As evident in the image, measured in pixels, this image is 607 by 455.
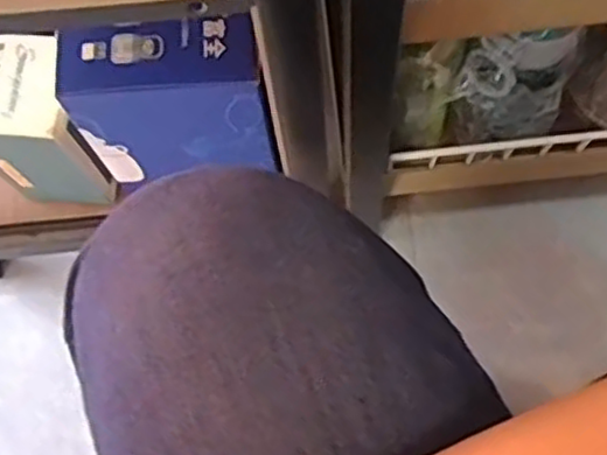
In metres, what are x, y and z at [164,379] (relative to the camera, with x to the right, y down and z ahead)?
(-0.042, 0.045, 0.236)

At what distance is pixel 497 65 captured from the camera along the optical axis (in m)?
0.567

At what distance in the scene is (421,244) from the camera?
2.561 ft

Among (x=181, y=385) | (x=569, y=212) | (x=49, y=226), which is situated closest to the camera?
(x=181, y=385)

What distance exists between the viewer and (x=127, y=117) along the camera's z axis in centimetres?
54.4

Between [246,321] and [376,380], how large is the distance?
1.75 inches

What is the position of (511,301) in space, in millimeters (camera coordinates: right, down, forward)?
(204, 73, 767)

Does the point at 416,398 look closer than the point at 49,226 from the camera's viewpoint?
Yes

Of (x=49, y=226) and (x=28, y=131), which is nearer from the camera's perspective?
(x=28, y=131)

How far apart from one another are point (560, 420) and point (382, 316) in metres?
0.063

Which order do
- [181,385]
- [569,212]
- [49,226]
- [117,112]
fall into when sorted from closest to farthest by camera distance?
[181,385]
[117,112]
[49,226]
[569,212]

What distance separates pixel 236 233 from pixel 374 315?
0.167 ft

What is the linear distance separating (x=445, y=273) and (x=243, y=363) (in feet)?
1.850

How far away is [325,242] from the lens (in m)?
0.254

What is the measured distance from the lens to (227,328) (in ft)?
0.775

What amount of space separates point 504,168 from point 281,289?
504 mm

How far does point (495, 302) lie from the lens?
768 millimetres

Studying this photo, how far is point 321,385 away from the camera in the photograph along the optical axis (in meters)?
0.236

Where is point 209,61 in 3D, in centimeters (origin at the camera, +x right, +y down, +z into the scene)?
(-6.1, -10.8, 51.6)

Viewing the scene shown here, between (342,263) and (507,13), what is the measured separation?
25.9 cm

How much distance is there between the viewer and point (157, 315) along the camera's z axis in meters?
0.240

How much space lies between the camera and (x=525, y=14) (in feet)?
1.475
